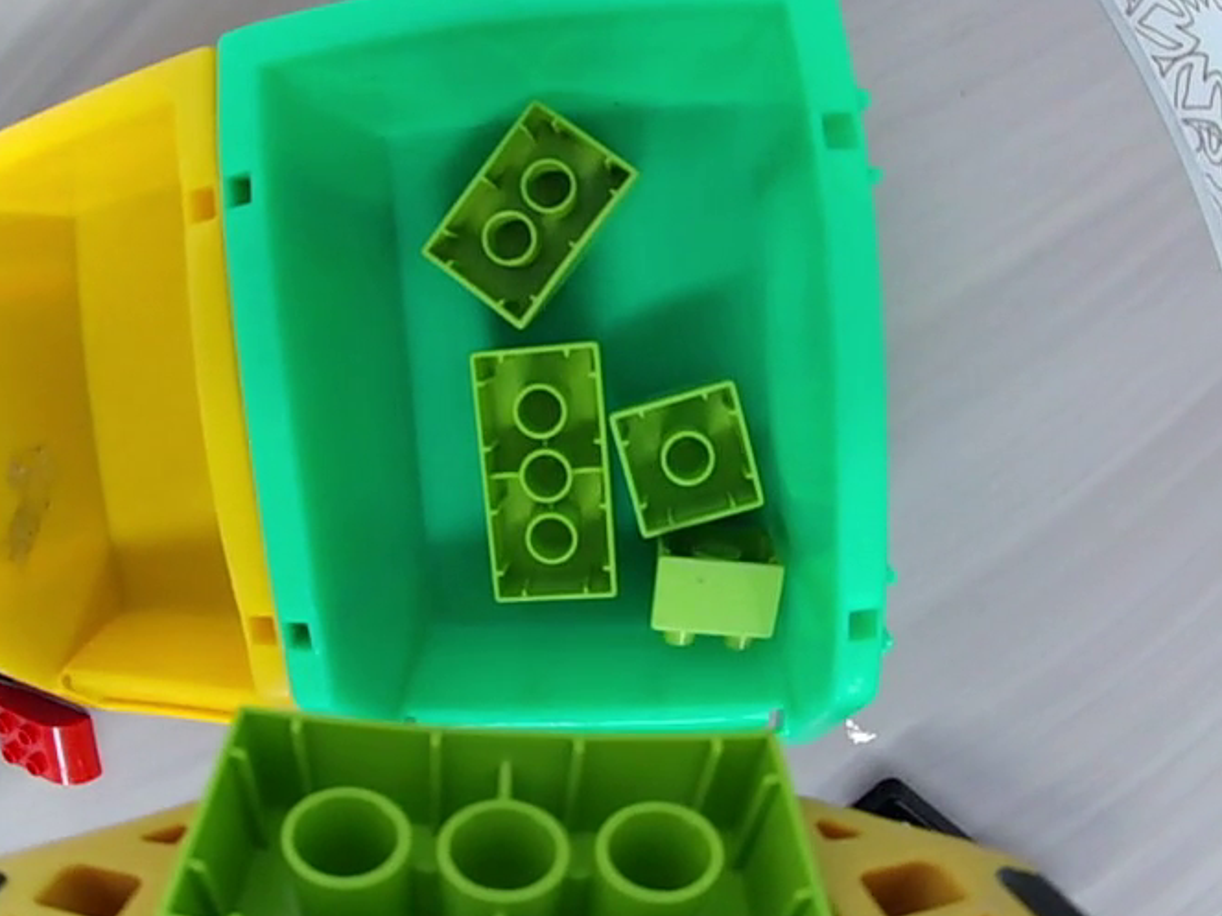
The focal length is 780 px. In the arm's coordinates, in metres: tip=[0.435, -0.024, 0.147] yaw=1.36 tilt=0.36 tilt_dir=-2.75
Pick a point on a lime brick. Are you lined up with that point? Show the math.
Lime brick: at (500, 852)
Where the gripper would land: (611, 583)
Gap right in the image ≈ 0.001 m
Gap up in the image ≈ 0.015 m, after correcting for the viewing angle (in raw pixels, the point is below the landing spot)
Image right, in the arm's axes = (cos(yaw), sin(yaw)) = (cos(1.36), sin(1.36)) = (0.209, 0.978)
Image up, in the arm's axes = (-sin(yaw), cos(yaw)) = (-0.978, 0.209)
Move = gap right × image right + gap up × image up = 0.001 × (0.209, 0.978) + 0.015 × (-0.978, 0.209) = (-0.014, 0.004) m
Goal = tip + move = (0.435, -0.024) + (-0.014, 0.004) = (0.421, -0.020) m
Distance to move = √((-0.014)² + 0.004²) = 0.015 m
Lined up (within 0.02 m)? 0.015 < 0.02, so yes
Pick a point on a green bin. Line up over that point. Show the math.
Green bin: at (334, 502)
Where the gripper would land: (611, 583)
Gap right in the image ≈ -0.054 m
Gap up in the image ≈ 0.027 m
Image right, in the arm's axes = (cos(yaw), sin(yaw)) = (cos(1.36), sin(1.36)) = (0.209, 0.978)
Image up, in the arm's axes = (-sin(yaw), cos(yaw)) = (-0.978, 0.209)
Move = gap right × image right + gap up × image up = -0.054 × (0.209, 0.978) + 0.027 × (-0.978, 0.209) = (-0.038, -0.047) m
Goal = tip + move = (0.435, -0.024) + (-0.038, -0.047) = (0.397, -0.071) m
Distance to move = √((-0.038)² + (-0.047)²) = 0.060 m
Lined up already (within 0.02 m)? 0.060 ≥ 0.02, so no
